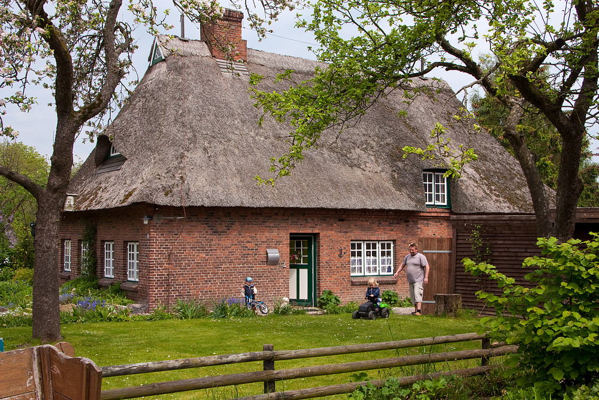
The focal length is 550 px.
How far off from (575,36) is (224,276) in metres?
9.79

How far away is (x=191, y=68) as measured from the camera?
55.6ft

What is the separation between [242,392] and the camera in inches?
260

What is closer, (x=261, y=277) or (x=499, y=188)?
(x=261, y=277)

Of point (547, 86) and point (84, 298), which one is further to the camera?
point (84, 298)

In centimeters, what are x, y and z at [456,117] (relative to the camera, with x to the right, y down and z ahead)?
(244, -127, 847)

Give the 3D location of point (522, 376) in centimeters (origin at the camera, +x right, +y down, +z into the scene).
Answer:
(243, 192, 594)

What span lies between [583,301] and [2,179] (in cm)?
3498

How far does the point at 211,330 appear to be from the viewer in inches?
448

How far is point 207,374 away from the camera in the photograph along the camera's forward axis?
7.43 m

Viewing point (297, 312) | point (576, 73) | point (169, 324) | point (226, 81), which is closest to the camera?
point (576, 73)

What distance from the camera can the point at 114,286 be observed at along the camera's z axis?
15.2 metres

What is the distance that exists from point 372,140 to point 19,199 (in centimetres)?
2318

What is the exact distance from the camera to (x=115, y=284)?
1531cm

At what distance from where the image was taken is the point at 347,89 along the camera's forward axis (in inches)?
413

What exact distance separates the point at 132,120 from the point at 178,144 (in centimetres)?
278

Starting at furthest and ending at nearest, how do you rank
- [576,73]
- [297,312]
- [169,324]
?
[297,312], [169,324], [576,73]

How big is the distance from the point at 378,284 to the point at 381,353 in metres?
8.27

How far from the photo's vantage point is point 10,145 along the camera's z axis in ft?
117

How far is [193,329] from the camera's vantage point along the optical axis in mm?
11477

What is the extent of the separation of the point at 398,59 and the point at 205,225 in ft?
22.5

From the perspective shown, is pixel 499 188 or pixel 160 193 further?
pixel 499 188

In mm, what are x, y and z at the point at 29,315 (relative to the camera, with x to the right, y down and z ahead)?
(-6092, 2597, 12328)
